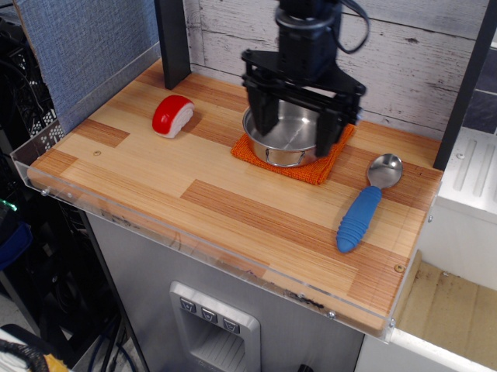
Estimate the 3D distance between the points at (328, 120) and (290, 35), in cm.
6.7
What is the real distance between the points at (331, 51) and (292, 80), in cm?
3.8
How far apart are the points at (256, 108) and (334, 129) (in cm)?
6.8
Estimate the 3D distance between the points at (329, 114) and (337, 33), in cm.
6.1
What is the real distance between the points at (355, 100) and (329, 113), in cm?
2.0
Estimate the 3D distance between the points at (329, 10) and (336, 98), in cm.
6.1
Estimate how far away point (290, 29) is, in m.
0.310
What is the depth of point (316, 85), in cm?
33.9
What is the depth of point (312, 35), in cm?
31.4
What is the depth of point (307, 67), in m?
0.332
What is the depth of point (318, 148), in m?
0.372
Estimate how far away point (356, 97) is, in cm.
33.6
